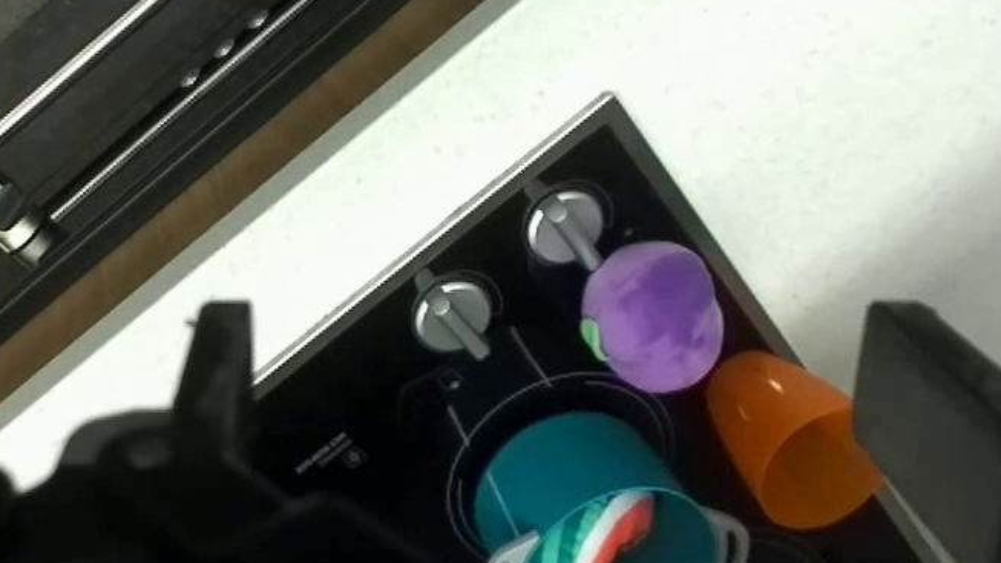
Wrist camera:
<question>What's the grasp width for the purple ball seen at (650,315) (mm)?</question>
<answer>70mm</answer>
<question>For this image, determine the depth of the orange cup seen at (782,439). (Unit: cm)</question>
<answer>56.8cm</answer>
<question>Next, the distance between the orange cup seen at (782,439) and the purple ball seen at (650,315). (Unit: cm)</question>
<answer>10.3cm</answer>
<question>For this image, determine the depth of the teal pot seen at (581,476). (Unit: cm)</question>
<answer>57.1cm</answer>
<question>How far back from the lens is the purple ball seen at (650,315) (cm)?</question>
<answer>54.2cm</answer>
